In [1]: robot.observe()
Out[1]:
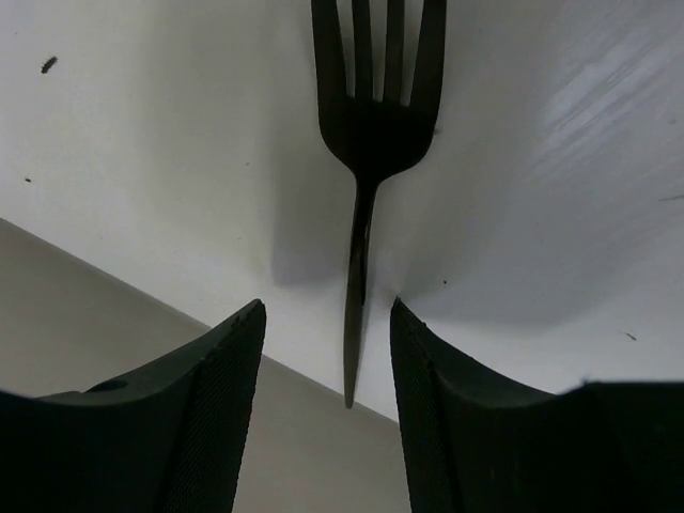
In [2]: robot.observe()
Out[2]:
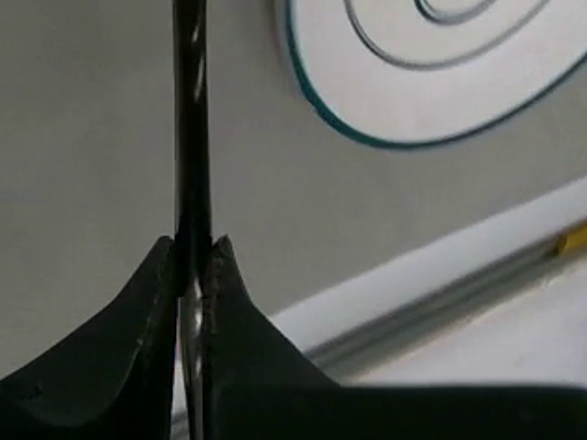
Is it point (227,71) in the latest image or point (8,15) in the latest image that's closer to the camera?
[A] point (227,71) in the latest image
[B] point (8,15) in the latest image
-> B
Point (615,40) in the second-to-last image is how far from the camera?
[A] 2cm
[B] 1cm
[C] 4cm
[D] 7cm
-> D
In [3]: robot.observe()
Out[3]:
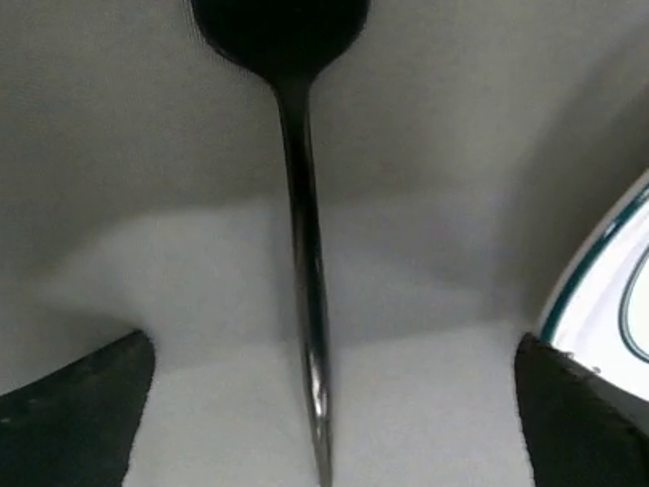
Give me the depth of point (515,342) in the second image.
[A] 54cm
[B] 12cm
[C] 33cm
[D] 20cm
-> A
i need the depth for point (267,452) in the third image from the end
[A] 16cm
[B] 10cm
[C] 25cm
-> C
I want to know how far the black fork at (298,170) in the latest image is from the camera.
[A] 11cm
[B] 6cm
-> A
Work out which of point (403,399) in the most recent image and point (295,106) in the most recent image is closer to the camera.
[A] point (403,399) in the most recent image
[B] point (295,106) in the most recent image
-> B
